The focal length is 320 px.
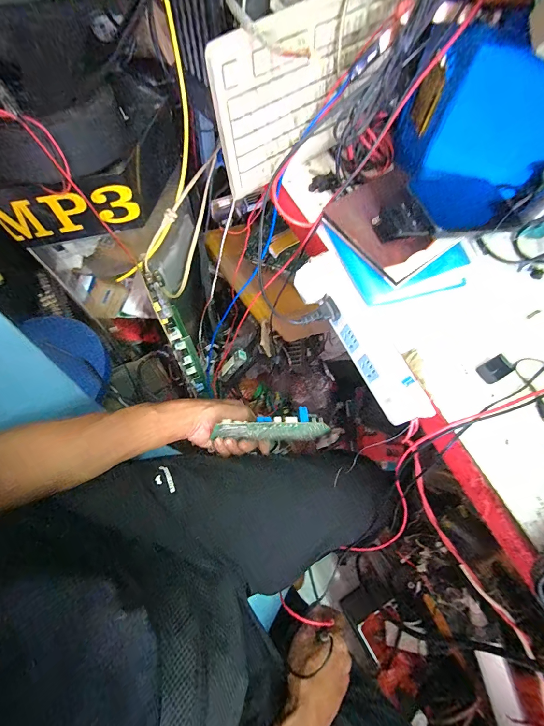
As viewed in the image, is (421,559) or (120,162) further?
(421,559)

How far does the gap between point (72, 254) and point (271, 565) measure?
2.123 feet

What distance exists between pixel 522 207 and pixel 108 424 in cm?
61.3

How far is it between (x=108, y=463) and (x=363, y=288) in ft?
1.26

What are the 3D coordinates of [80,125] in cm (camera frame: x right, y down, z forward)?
(-22.6, -28.0, 37.3)

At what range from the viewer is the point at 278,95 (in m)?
0.36

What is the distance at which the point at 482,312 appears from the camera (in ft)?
1.25

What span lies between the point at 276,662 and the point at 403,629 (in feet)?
1.28

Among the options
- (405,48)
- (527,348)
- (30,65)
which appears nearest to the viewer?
(30,65)

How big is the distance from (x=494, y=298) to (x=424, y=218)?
0.14 meters

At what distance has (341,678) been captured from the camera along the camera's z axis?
0.41 m

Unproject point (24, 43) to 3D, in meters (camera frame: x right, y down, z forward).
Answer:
(-0.192, -0.248, 0.246)

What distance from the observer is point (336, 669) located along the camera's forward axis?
402mm

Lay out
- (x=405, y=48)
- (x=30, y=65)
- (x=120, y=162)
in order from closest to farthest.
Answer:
1. (x=30, y=65)
2. (x=405, y=48)
3. (x=120, y=162)

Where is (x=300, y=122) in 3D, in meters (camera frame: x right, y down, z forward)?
(0.036, -0.304, 0.398)

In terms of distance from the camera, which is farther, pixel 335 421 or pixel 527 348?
pixel 335 421

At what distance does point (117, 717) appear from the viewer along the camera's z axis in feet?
0.82

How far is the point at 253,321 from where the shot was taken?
0.73m

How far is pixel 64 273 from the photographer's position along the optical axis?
0.58 metres

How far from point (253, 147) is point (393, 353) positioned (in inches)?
11.79

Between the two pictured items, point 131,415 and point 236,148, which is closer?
point 236,148

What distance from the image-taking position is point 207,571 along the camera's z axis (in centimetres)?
38.1

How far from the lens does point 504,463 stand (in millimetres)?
313
